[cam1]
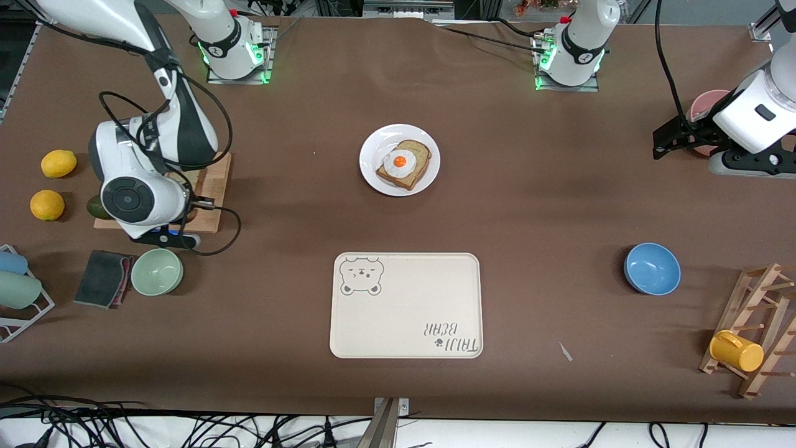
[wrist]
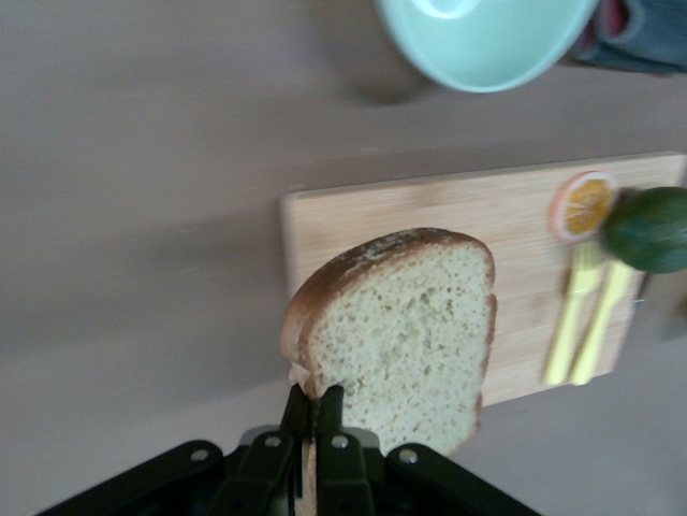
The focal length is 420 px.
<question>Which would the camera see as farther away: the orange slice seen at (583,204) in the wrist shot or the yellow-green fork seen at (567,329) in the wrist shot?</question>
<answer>The more distant is the yellow-green fork.</answer>
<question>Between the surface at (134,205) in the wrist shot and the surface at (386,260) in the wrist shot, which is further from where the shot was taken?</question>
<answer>The surface at (134,205) in the wrist shot is the farther one.</answer>
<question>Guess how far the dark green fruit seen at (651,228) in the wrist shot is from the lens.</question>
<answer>About 297 mm from the camera.</answer>
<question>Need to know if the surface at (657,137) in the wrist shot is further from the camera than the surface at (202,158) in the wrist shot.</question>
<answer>Yes</answer>
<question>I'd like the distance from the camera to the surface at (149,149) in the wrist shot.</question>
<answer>About 242 mm.</answer>
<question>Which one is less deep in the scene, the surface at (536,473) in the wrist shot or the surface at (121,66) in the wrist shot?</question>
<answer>The surface at (121,66) in the wrist shot is closest.</answer>
